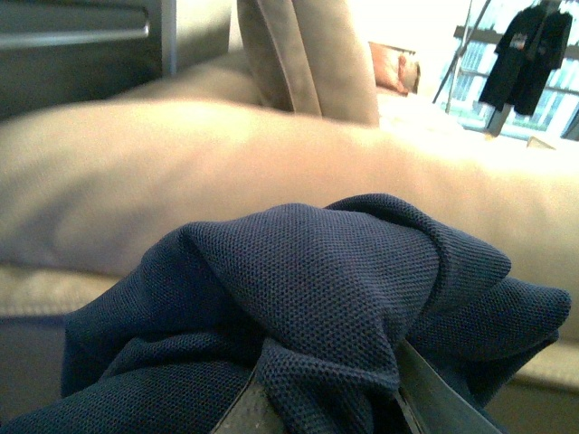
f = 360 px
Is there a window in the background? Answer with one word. Yes
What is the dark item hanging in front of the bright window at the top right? It looks like a dark piece of clothing.
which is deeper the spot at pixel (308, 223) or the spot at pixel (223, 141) The spot at pixel (223, 141)
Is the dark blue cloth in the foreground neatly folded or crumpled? The dark blue cloth is crumpled.
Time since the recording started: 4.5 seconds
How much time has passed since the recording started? 4.5 seconds have passed since the recording started.
